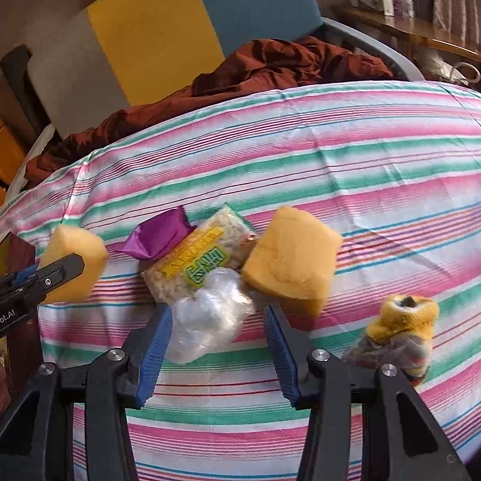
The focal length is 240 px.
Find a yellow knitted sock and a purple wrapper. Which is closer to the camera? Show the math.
Yellow knitted sock: at (400, 329), depth ≈ 9.5 cm
Purple wrapper: at (160, 236), depth ≈ 18.6 cm
Comparison: 9.5 < 18.6
Closer to the camera: yellow knitted sock
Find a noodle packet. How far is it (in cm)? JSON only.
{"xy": [199, 258], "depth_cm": 19.0}
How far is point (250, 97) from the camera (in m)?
0.317
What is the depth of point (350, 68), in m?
0.356
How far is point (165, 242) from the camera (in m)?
0.189
